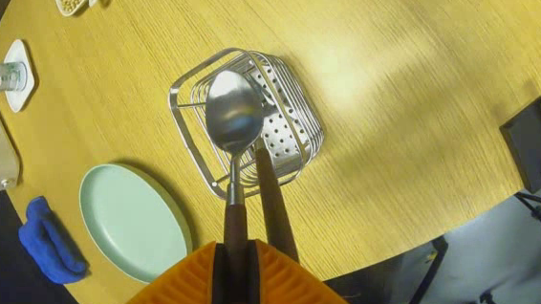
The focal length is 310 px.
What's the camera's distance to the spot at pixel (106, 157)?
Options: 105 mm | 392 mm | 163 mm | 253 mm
392 mm
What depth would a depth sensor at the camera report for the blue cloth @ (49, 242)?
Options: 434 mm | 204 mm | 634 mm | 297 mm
434 mm
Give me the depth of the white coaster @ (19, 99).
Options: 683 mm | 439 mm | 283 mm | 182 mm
439 mm
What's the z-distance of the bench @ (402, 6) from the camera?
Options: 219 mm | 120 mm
219 mm
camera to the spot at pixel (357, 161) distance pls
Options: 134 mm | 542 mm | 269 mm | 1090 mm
269 mm
